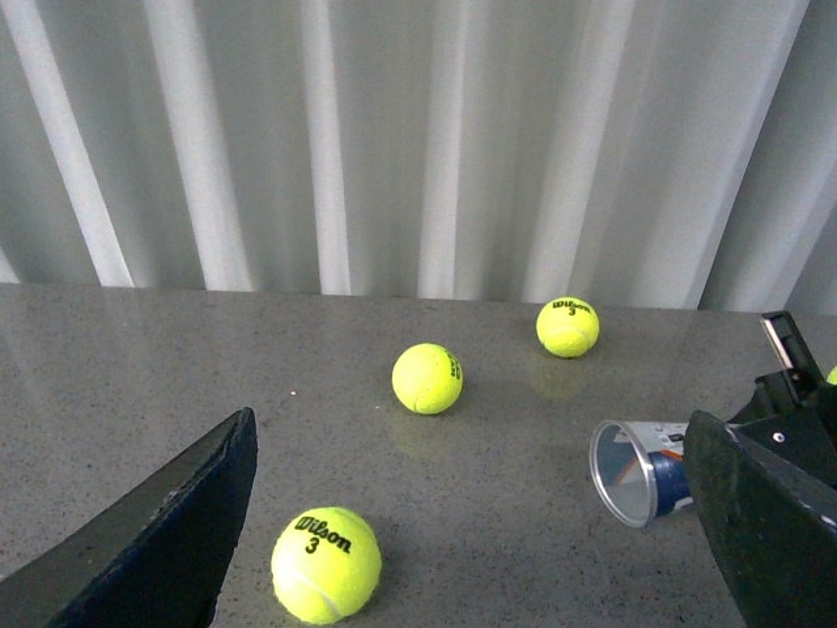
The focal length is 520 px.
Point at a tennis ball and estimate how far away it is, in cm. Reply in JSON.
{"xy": [327, 555], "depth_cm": 30.8}
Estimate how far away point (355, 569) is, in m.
0.313
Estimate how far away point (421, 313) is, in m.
0.674
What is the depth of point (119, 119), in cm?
59.0
